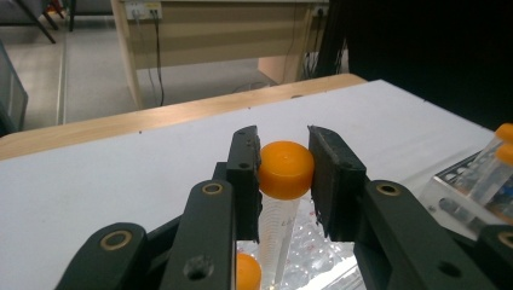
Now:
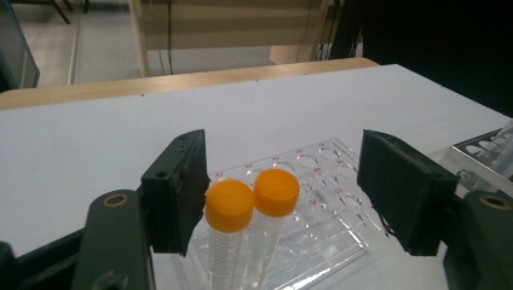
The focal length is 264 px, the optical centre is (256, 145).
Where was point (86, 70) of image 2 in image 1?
[75, 90]
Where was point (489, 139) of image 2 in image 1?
[466, 165]
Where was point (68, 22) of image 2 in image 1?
[53, 41]
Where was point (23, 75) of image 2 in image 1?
[11, 100]
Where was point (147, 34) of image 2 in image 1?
[135, 54]
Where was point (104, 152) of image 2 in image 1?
[109, 198]
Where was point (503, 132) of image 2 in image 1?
[481, 156]
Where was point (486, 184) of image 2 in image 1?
[465, 211]
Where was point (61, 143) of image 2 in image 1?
[66, 191]
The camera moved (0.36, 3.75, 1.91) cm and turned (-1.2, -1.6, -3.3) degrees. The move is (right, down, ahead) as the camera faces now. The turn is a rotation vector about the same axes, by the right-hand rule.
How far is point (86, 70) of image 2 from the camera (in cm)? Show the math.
Same point in image 1: (75, 90)
Lens distortion: small
With the camera's turn undone = (75, 90) rotated by (1.2, 1.6, 3.3) degrees = (88, 75)
Parallax in y = 75 - 70 = 5 px, too small to triangulate
Depth by eye ≈ 196.9 cm
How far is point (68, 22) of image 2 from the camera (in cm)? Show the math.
Same point in image 1: (53, 41)
Lens distortion: small
With the camera's turn undone = (53, 41) rotated by (1.2, 1.6, 3.3) degrees = (69, 26)
Parallax in y = 26 - 22 = 4 px, too small to triangulate
Depth by eye ≈ 279.4 cm
